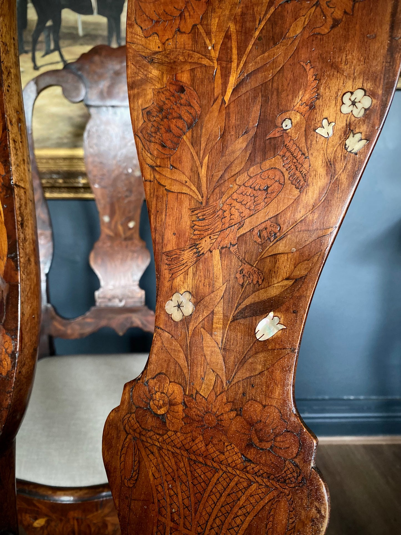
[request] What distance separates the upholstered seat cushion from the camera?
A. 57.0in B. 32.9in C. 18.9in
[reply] B
